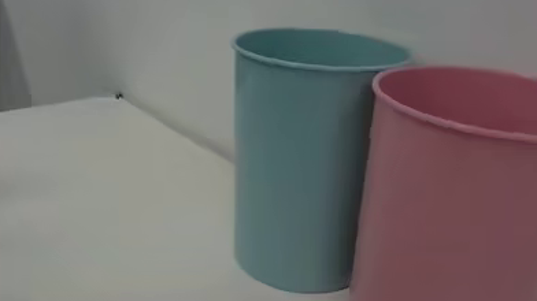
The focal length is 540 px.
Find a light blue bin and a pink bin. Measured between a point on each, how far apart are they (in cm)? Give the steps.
Light blue bin: at (297, 173), depth ~ 46.5 cm
Pink bin: at (456, 226), depth ~ 34.6 cm
Gap across the image ~ 10.6 cm
Depth gap = 46.5 - 34.6 = 11.9 cm
Distance = sqrt(gap across the image**2 + depth gap**2) = sqrt(10.6**2 + 11.9**2) = 15.9 cm
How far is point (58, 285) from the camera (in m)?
0.521
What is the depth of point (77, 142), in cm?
82.8
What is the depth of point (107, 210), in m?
0.654
